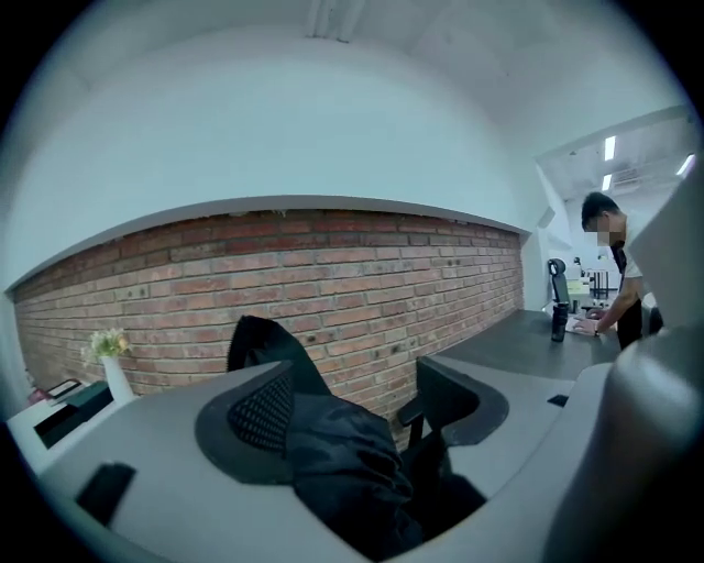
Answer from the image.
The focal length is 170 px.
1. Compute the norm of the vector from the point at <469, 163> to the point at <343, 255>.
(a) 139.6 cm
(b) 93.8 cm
b
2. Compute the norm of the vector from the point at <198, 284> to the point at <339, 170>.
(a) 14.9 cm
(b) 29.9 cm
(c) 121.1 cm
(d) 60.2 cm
d
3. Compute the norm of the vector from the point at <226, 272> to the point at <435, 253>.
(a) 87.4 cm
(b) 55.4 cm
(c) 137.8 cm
a
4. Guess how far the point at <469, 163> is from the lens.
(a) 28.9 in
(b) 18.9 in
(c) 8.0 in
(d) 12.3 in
a
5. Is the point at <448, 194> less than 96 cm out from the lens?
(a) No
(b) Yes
b
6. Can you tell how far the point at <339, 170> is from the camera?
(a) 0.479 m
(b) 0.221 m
a
